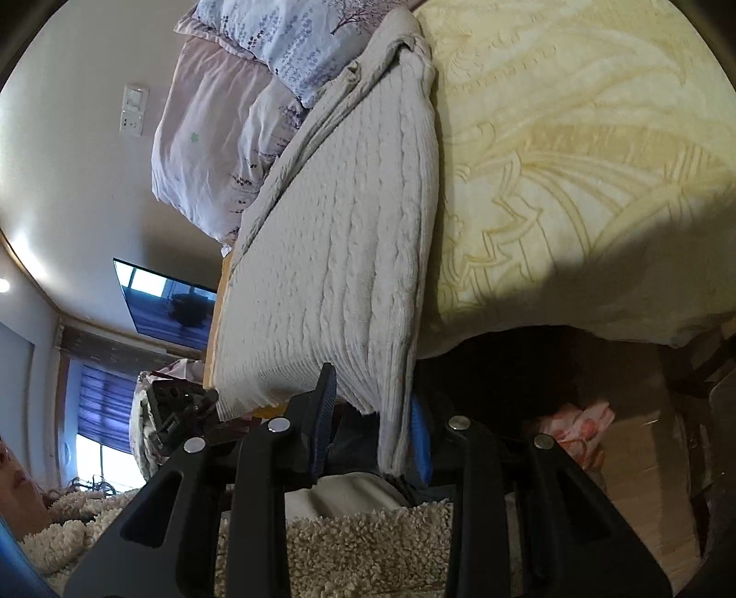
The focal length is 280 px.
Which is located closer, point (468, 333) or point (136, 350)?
point (468, 333)

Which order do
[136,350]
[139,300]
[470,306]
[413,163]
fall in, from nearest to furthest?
[470,306]
[413,163]
[139,300]
[136,350]

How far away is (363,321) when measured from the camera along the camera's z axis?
0.429ft

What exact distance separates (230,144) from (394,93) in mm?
467

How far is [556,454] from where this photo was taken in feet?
0.191

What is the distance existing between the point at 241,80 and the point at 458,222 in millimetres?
540

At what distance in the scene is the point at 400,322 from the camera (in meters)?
0.107

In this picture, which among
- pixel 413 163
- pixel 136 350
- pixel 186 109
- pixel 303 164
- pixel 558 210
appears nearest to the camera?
pixel 558 210

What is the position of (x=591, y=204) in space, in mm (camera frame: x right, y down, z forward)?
(68, -28, 62)

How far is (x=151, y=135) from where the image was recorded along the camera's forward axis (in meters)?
0.528

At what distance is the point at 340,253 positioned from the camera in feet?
0.544

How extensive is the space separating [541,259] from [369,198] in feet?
0.354

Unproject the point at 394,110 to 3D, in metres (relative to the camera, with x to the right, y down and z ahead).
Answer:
(0.018, -0.127, 0.160)

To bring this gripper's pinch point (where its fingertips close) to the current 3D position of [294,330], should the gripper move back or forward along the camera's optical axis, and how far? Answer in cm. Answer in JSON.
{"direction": "forward", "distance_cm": 6.5}

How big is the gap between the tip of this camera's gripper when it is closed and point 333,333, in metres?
0.033

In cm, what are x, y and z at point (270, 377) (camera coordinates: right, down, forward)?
(-8.8, 7.2, 23.9)

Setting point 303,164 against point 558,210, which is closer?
point 558,210

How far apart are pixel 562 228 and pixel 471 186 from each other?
46mm

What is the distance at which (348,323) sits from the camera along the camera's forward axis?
0.457 feet

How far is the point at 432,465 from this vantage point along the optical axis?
0.066 metres

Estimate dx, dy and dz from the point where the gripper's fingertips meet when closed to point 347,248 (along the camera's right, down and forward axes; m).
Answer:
(-0.013, -0.065, 0.033)

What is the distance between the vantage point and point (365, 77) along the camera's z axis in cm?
21.3

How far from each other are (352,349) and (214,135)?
0.570 metres

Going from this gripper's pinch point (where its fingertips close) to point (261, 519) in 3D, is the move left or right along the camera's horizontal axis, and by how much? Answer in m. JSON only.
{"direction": "left", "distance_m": 0.024}

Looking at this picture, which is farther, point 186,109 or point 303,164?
point 186,109

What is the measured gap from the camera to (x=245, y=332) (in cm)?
31.6
